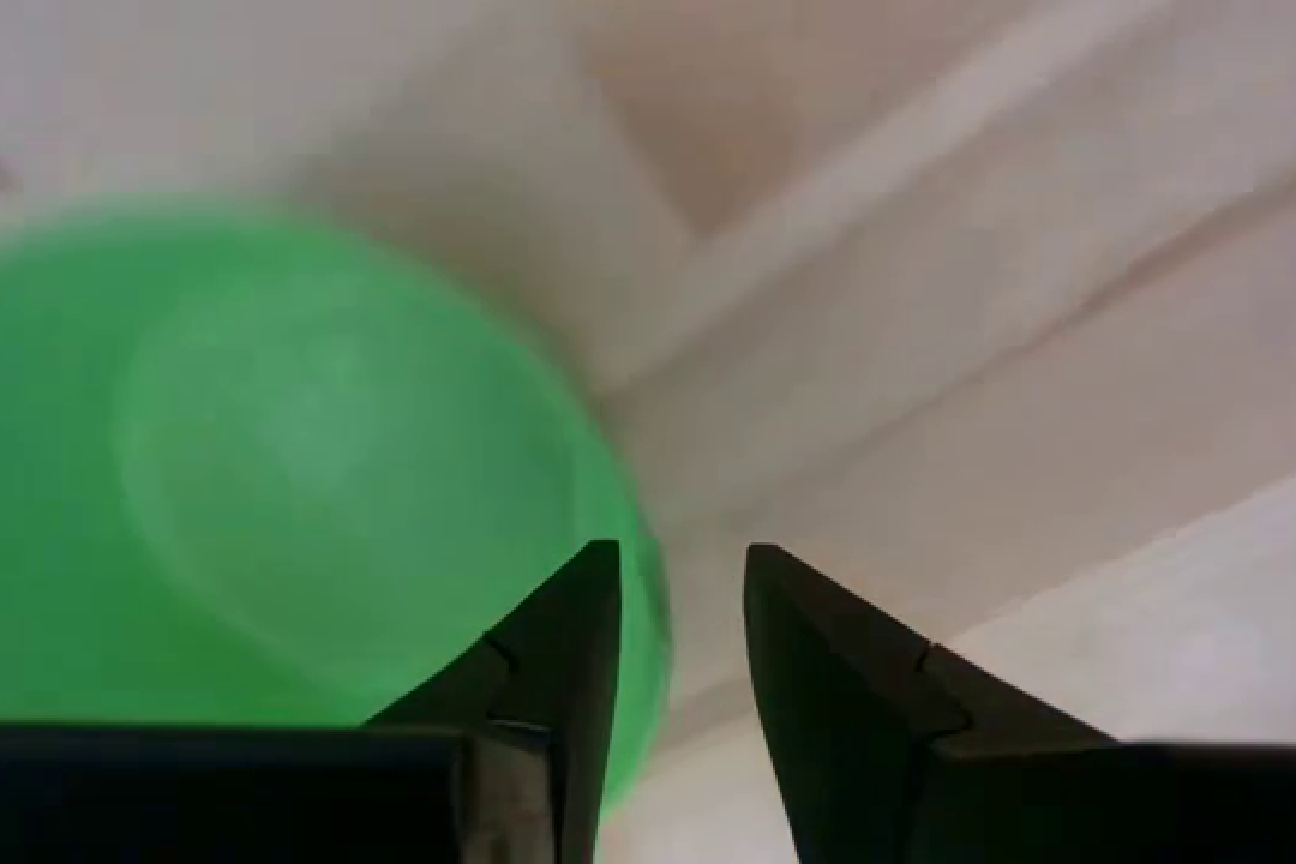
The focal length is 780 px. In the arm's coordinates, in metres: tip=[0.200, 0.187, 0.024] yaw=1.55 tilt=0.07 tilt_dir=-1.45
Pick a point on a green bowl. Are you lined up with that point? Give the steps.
Green bowl: pixel (224, 469)
Where the gripper would land: (676, 478)
Gap right in the picture ~ -0.095 m
Gap up in the picture ~ -0.006 m
Picture right, in the arm's axes = (cos(yaw), sin(yaw)) = (cos(1.55), sin(1.55)) = (0.021, 1.000)
Picture up, in the arm's axes = (-sin(yaw), cos(yaw)) = (-1.000, 0.021)
Move = gap right * picture right + gap up * picture up = -0.095 * (0.021, 1.000) + (-0.006) * (-1.000, 0.021) = (0.004, -0.095) m
New position = tip + move = (0.200, 0.187) + (0.004, -0.095) = (0.204, 0.092) m
Length of the move = sqrt(0.004**2 + (-0.095)**2) = 0.095 m
Lined up (within 0.02 m)? 0.095 >= 0.02, so no
